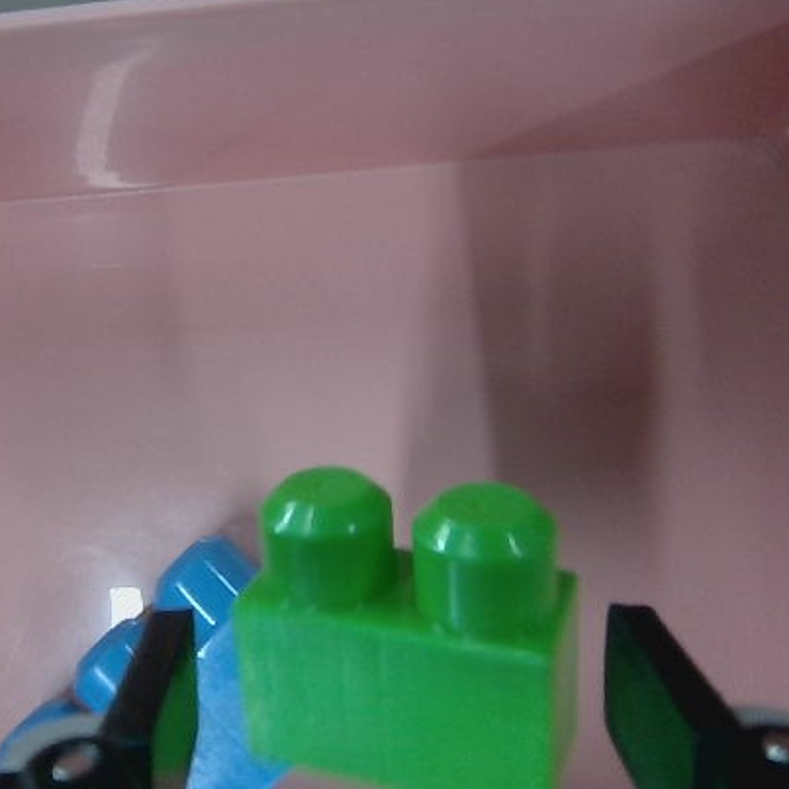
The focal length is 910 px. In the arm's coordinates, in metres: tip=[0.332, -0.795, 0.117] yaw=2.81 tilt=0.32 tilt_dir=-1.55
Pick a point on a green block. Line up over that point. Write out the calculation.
Green block: at (416, 643)
Going straight down, the gripper lands at: (397, 646)
Gap right in the picture ≈ 0.003 m
Gap up in the picture ≈ 0.003 m
Picture right, in the arm's axes = (cos(yaw), sin(yaw)) = (cos(2.81), sin(2.81)) = (-0.946, 0.326)
Picture up, in the arm's axes = (-sin(yaw), cos(yaw)) = (-0.326, -0.946)
Move = gap right * picture right + gap up * picture up = 0.003 * (-0.946, 0.326) + 0.003 * (-0.326, -0.946) = (-0.004, -0.002) m
Goal = tip + move = (0.332, -0.795) + (-0.004, -0.002) = (0.328, -0.797) m
Distance to move = sqrt((-0.004)^2 + (-0.002)^2) = 0.004 m
Already lined up (within 0.02 m)? 0.004 < 0.02, so yes
